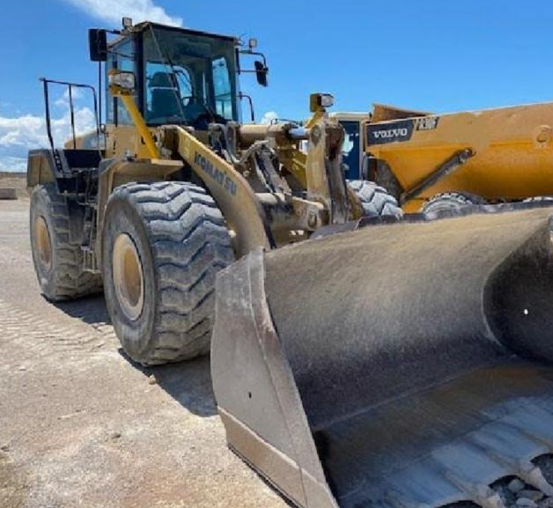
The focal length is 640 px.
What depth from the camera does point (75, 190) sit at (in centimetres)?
624

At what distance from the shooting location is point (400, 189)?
833cm

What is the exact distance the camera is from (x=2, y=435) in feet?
10.9

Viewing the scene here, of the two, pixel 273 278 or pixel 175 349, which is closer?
pixel 273 278

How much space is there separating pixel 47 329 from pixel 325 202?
2.93 metres

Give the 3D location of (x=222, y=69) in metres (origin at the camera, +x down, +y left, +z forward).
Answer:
(-1.66, 0.49, 5.76)

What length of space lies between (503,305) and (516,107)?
3.72 metres

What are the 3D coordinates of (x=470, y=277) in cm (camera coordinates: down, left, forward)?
(13, -110, 361)

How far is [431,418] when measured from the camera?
2.94 metres

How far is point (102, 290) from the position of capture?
679 centimetres

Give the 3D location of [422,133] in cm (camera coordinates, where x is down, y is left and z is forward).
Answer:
(-143, -173, 760)

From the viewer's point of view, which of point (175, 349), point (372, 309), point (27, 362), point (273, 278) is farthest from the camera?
point (27, 362)

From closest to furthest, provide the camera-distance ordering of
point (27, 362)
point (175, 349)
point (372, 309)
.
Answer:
point (372, 309) → point (175, 349) → point (27, 362)

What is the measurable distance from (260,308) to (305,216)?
169cm

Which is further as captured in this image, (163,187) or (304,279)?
(163,187)

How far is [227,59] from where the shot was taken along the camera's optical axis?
19.0ft

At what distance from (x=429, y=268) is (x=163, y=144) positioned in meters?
2.37

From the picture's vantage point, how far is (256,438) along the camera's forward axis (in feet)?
8.38

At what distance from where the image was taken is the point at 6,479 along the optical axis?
2830mm

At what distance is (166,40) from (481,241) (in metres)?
3.35

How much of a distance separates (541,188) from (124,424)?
535cm

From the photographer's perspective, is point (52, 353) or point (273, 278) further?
point (52, 353)

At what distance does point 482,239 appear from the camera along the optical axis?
126 inches
